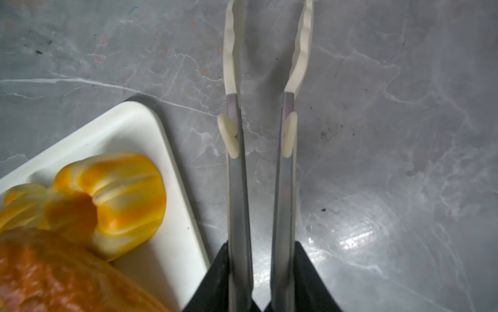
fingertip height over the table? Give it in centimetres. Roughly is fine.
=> The drop is 6 cm.
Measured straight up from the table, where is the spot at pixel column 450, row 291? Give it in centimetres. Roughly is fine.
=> It's 0 cm up.
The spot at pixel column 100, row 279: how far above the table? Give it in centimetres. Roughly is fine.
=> Its height is 6 cm.
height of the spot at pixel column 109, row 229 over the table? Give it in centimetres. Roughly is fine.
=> Its height is 5 cm.
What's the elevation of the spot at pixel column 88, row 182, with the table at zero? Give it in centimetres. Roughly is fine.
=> It's 5 cm up.
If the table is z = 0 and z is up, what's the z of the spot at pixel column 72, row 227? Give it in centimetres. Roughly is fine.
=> Its height is 5 cm.
